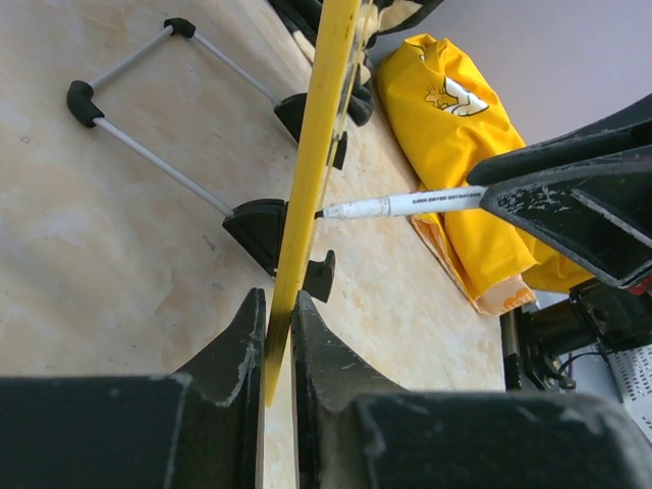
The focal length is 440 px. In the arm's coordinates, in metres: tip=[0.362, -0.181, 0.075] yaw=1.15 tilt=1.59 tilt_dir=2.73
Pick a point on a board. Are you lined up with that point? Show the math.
Board: at (342, 40)
Spot straight below the gripper: (179, 369)
Error right in the image: about -0.048 m (measured parallel to the ground, though from here the point appears right of the landing spot)
Error up in the image: about -0.003 m
Image right, in the arm's axes = (cos(yaw), sin(yaw)) = (cos(1.15), sin(1.15)) = (0.408, 0.913)
Image up, in the arm's axes = (-sin(yaw), cos(yaw)) = (-0.913, 0.408)
Move = error right * image right + error up * image up = -0.048 * (0.408, 0.913) + (-0.003) * (-0.913, 0.408) = (-0.017, -0.045) m
Target = tip + move = (0.362, -0.181) + (-0.017, -0.045) = (0.345, -0.226) m
Distance to move = sqrt((-0.017)^2 + (-0.045)^2) = 0.048 m
Lined up (within 0.02 m)? 0.048 >= 0.02, so no
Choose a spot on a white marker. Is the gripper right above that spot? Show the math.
White marker: at (453, 199)
Spot straight below the gripper: (179, 369)
Error right in the image: about 0.063 m
Error up in the image: about 0.058 m
Image right, in the arm's axes = (cos(yaw), sin(yaw)) = (cos(1.15), sin(1.15)) = (0.408, 0.913)
Image up, in the arm's axes = (-sin(yaw), cos(yaw)) = (-0.913, 0.408)
Move = error right * image right + error up * image up = 0.063 * (0.408, 0.913) + 0.058 * (-0.913, 0.408) = (-0.027, 0.081) m
Target = tip + move = (0.362, -0.181) + (-0.027, 0.081) = (0.335, -0.100) m
Distance to move = sqrt((-0.027)^2 + 0.081^2) = 0.085 m
Lined up (within 0.02 m)? 0.085 >= 0.02, so no
